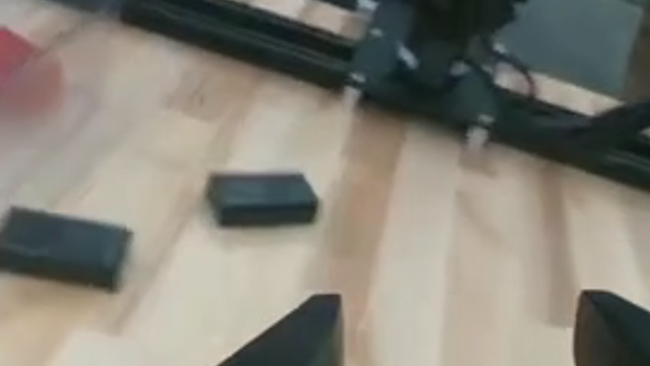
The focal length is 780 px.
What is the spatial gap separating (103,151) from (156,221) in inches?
2.91

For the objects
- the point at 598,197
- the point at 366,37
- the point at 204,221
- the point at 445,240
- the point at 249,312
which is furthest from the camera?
the point at 366,37

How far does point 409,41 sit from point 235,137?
0.18 m

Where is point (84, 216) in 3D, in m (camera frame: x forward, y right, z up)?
(0.443, -0.132, -0.019)

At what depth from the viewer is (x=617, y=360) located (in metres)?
0.09

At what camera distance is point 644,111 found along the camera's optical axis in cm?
61.6

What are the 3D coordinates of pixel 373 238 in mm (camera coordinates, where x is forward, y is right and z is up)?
(491, 32, -35)

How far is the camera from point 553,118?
2.179 feet

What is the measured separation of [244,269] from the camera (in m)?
0.44

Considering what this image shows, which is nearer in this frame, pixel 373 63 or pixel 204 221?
pixel 204 221

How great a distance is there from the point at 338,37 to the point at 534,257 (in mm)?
292

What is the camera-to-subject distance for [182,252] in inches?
17.19

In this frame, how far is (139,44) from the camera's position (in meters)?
0.64

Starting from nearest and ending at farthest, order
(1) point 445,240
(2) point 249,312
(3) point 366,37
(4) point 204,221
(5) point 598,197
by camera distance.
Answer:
(2) point 249,312 < (4) point 204,221 < (1) point 445,240 < (5) point 598,197 < (3) point 366,37

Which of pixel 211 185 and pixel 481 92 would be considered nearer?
pixel 211 185

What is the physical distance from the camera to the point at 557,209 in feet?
1.90

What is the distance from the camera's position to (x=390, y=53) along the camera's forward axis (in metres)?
0.66

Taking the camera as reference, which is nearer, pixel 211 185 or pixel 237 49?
pixel 211 185

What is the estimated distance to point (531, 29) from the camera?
328.1 centimetres

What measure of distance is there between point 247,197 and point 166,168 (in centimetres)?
6.5

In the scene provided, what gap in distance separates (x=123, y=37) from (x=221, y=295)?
0.30 metres

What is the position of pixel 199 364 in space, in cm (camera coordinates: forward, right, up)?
(37.1, -5.8, -8.6)

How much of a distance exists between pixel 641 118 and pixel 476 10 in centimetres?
16.6
